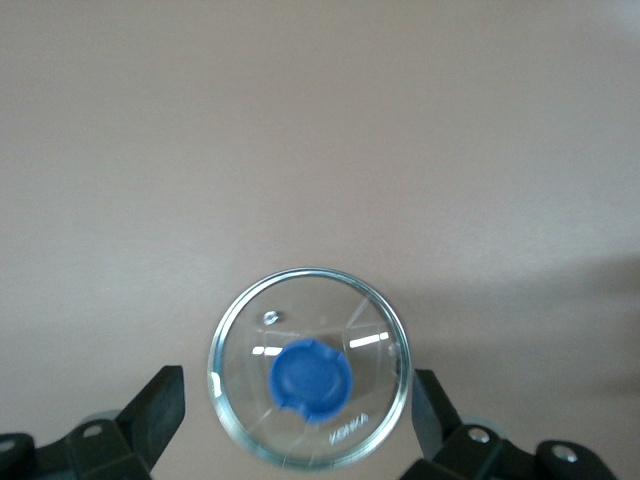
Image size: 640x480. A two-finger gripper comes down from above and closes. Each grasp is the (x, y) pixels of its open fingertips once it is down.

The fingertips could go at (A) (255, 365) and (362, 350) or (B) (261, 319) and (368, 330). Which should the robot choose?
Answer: A

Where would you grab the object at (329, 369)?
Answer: [[259, 371], [361, 372]]

